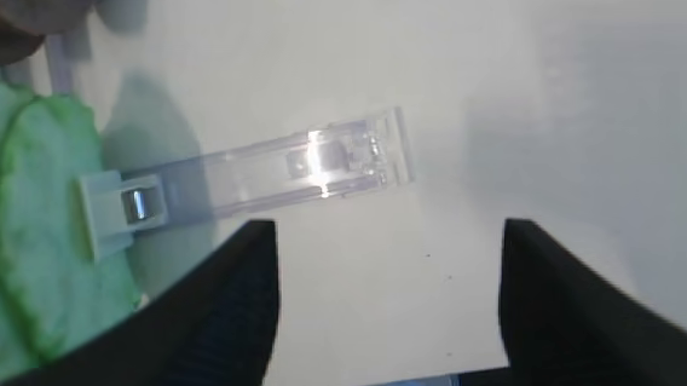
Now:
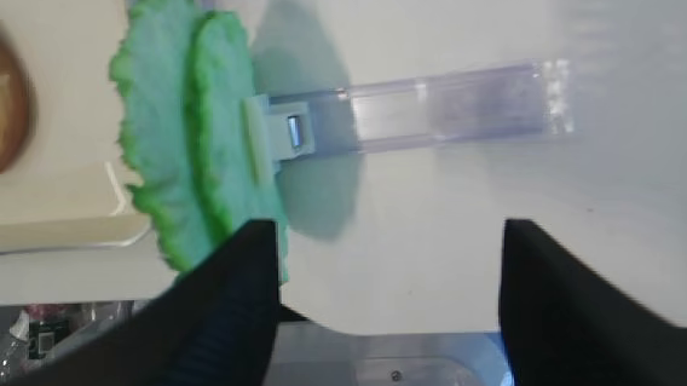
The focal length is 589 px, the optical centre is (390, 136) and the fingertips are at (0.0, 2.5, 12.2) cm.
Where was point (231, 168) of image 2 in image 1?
[39, 248]
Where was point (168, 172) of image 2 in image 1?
out of view
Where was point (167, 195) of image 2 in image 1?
out of view
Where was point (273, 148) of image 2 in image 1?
[99, 223]
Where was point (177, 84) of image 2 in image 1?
out of view
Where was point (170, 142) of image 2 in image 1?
out of view
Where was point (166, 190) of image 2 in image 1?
out of view
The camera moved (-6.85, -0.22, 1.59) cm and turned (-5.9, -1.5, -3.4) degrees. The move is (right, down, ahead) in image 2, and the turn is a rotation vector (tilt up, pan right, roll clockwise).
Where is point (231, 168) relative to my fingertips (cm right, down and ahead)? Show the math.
Match in image 1: (39, 248)
Lens distortion: small
Corrected for the turn = (39, 248) rotated by (5.9, 1.5, 3.4) degrees = (60, 165)
Parallax in x = 60 - 231 = -171 px
Pixels from centre = 60 - 390 = -330 px
Depth = (focal length * move right - pixels from centre * move ahead) / parallax = (589 * (-6.85) - (-330) * 1.59) / (-171) = (-4034.65 - (-524.7)) / (-171) = -3509.95 / (-171) = 20.5 cm
Right of the camera = (x - centre x) * depth / focal length = (231 - 390) * 20.5 / 589 = -5.5 cm
Down from the camera = (y - centre y) * depth / focal length = (168 - 136) * 20.5 / 589 = 1.1 cm
From the fingertips = (right, down, depth) - fingertips = (-5.5, 1.1, 20.5) - (0.0, 2.5, 12.2) = (-5.5, -1.4, 8.3) cm
If I closed now, would that point be between the fingertips? no
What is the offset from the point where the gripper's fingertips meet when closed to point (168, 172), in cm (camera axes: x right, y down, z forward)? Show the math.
Match in image 1: out of view, so can't triangulate
Depth ~ 18.0 cm
Right of the camera = (x - centre x) * depth / focal length = (168 - 390) * 18.0 / 589 = -6.8 cm
Down from the camera = (y - centre y) * depth / focal length = (172 - 136) * 18.0 / 589 = 1.1 cm
From the fingertips = (right, down, depth) - fingertips = (-6.8, 1.1, 18.0) - (0.0, 2.5, 12.2) = (-6.8, -1.4, 5.8) cm
If I closed now, would that point be between the fingertips? no
